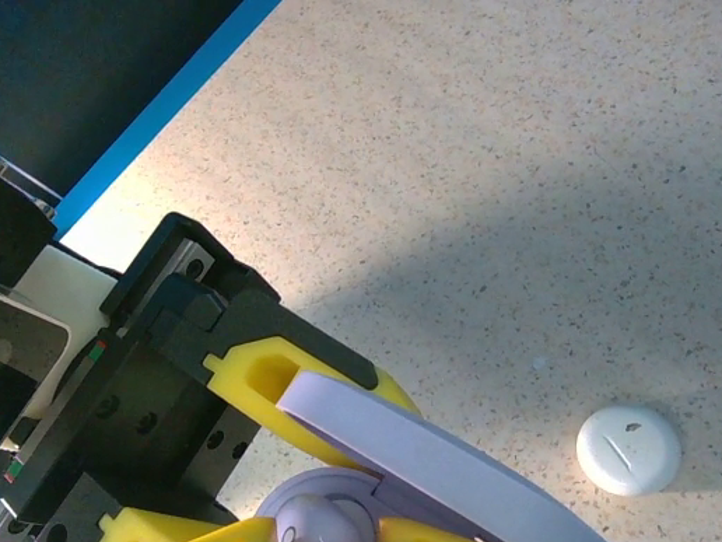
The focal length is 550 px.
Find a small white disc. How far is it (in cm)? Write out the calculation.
Location: (627, 444)
Endpoints: (628, 406), (628, 495)
Span in the image = 495 - 406 = 89 px
Actual span: about 4.7 cm
Distance from the camera = focal length * actual span / span in the image = 550 * 4.7 / 89 = 29.0 cm
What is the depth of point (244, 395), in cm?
13.3
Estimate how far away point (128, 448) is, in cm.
16.2
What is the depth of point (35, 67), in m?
0.544
